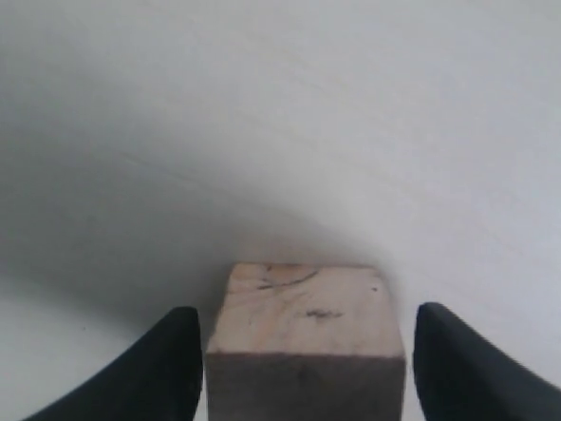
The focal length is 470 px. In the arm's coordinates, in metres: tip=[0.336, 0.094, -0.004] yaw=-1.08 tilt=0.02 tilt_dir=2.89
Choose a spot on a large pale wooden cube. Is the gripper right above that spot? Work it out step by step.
Large pale wooden cube: pixel (305, 368)
Spot straight below the gripper: (308, 341)
Gap right in the picture ≈ -0.001 m
Gap up in the picture ≈ 0.014 m, ignoring height (the point only appears below the landing spot because of the viewpoint)
Picture right, in the arm's axes = (cos(yaw), sin(yaw)) = (cos(-1.08), sin(-1.08)) = (0.471, -0.882)
Picture up, in the arm's axes = (-sin(yaw), cos(yaw)) = (0.882, 0.471)
Move = gap right * picture right + gap up * picture up = -0.001 * (0.471, -0.882) + 0.014 * (0.882, 0.471) = (0.012, 0.007) m
New position = tip + move = (0.336, 0.094) + (0.012, 0.007) = (0.348, 0.101) m
Length of the move = sqrt(0.012^2 + 0.007^2) = 0.014 m
Lined up (within 0.02 m)? 0.014 < 0.02, so yes
